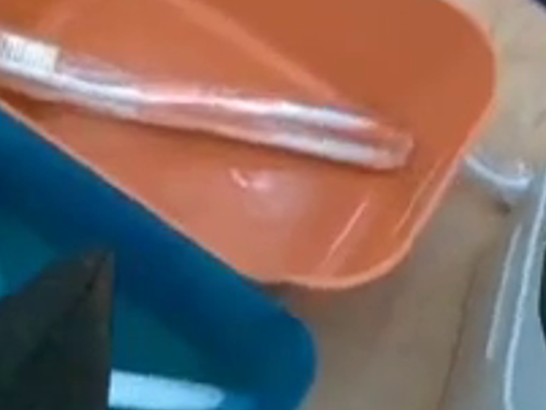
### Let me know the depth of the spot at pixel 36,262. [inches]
14 in

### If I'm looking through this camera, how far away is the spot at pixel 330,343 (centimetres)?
36 cm

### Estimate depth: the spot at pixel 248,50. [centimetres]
41 cm

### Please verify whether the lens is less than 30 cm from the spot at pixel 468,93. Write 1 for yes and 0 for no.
0

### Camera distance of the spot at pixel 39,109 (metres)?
0.36 m

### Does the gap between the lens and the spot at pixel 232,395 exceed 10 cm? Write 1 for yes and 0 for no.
1

